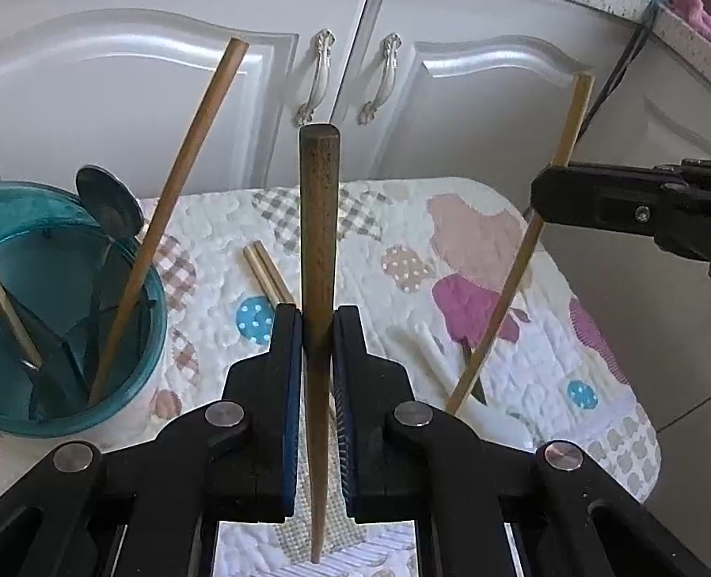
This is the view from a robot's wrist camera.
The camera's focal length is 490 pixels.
- the spoon seen at 110,203/the dark chopstick seen at 320,243 farther from lens: spoon
- distance from the point at 29,108 to the spoon seen at 110,203 (cm): 23.2
- camera depth of the point at 272,62 (cm): 39.5
- measured depth of the desk seen at 557,290 (cm): 46.2
- the point at 230,556-the holder seen at 35,314 closer to camera: holder seen at 35,314
- distant one of the point at 36,252, the point at 291,239: point at 291,239
- the point at 45,193 camera range (cm): 20.1
- Distance (the desk seen at 557,290, the dark chopstick seen at 320,243) (cm): 41.6
